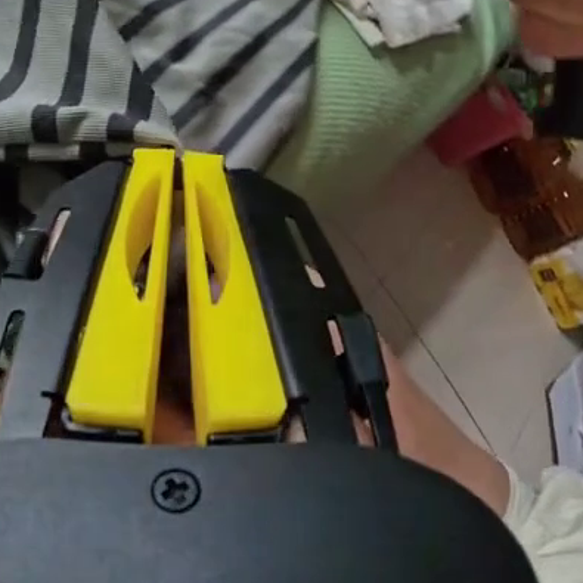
### camera to the spot at pixel (484, 201) distance pls
In centimeters, please.
124.6 cm

### Which is closer to where the photo was taken from, the spot at pixel (365, 95) or the spot at pixel (452, 180)?
the spot at pixel (365, 95)

### Which one is closer to the lens, the spot at pixel (471, 40) or the spot at pixel (546, 158), in this image?
the spot at pixel (471, 40)

